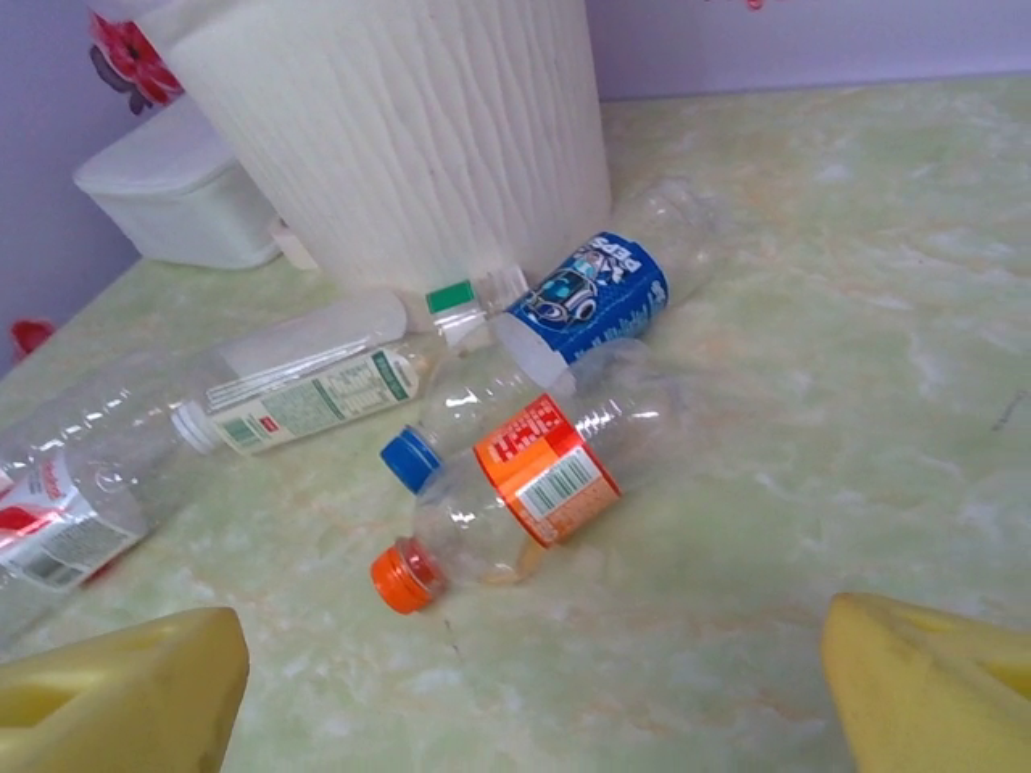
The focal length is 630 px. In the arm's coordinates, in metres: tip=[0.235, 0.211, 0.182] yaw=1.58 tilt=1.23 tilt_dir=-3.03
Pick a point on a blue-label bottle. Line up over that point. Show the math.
Blue-label bottle: pixel (588, 293)
Going straight down, the gripper lands: below the picture
Gap right in the picture ~ 0.002 m
Gap up in the picture ~ 0.222 m
Picture right, in the arm's axes = (cos(yaw), sin(yaw)) = (cos(1.58), sin(1.58)) = (-0.009, 1.000)
Picture up, in the arm's axes = (-sin(yaw), cos(yaw)) = (-1.000, -0.009)
Move = gap right * picture right + gap up * picture up = 0.002 * (-0.009, 1.000) + 0.222 * (-1.000, -0.009) = (-0.222, 0.000) m
New position = tip + move = (0.235, 0.211) + (-0.222, 0.000) = (0.013, 0.211) m
Length of the move = sqrt((-0.222)**2 + 0.000**2) = 0.222 m
Lined up before the move (within 0.02 m)? 0.222 >= 0.02, so no
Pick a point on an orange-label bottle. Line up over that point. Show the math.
Orange-label bottle: pixel (524, 485)
Going straight down, the gripper lands: below the picture
Gap right in the picture ~ -0.035 m
Gap up in the picture ~ 0.112 m
Picture right, in the arm's axes = (cos(yaw), sin(yaw)) = (cos(1.58), sin(1.58)) = (-0.009, 1.000)
Picture up, in the arm's axes = (-sin(yaw), cos(yaw)) = (-1.000, -0.009)
Move = gap right * picture right + gap up * picture up = -0.035 * (-0.009, 1.000) + 0.112 * (-1.000, -0.009) = (-0.112, -0.036) m
New position = tip + move = (0.235, 0.211) + (-0.112, -0.036) = (0.123, 0.175) m
Length of the move = sqrt((-0.112)**2 + (-0.036)**2) = 0.118 m
Lined up before the move (within 0.02 m)? 0.118 >= 0.02, so no
